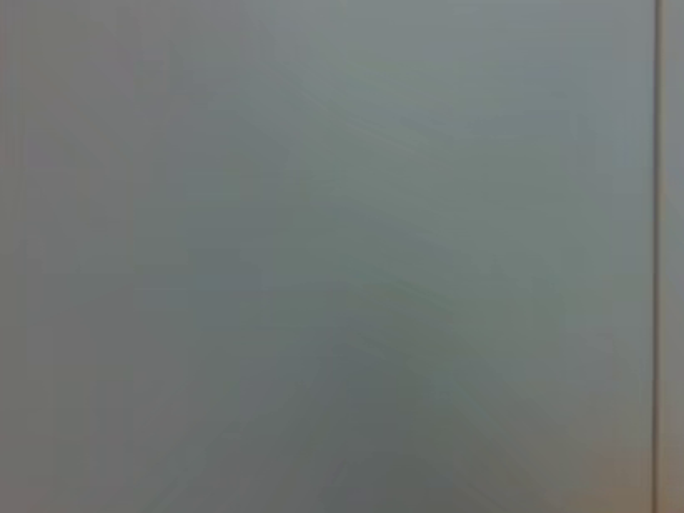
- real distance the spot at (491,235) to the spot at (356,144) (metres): 0.099
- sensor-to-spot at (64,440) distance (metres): 0.391
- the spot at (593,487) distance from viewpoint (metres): 0.574
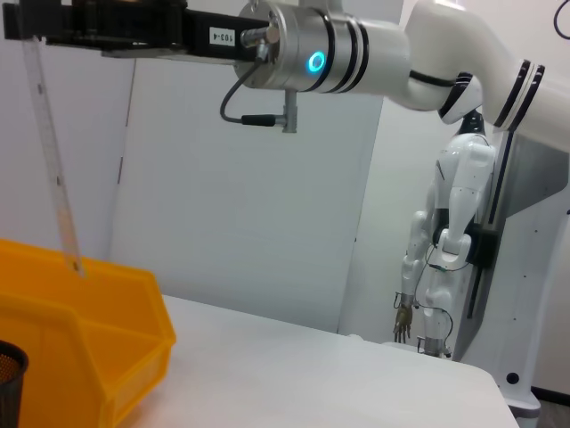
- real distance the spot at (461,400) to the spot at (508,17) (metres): 2.560
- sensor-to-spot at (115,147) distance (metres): 0.882
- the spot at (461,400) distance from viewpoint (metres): 0.666
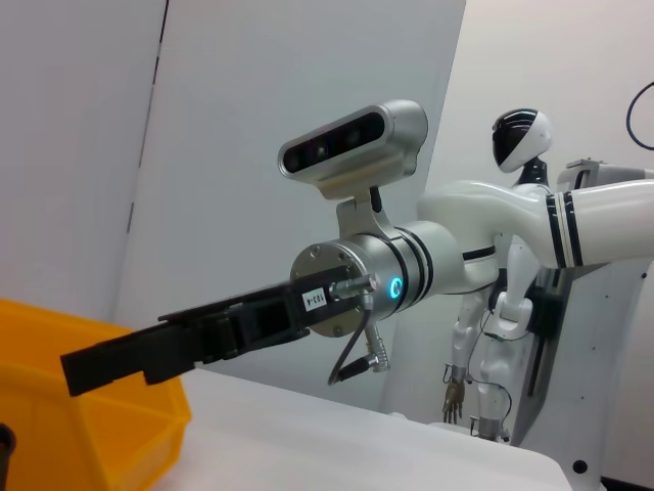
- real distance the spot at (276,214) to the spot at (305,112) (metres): 0.148
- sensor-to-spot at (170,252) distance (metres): 0.904
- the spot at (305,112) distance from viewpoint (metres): 0.869
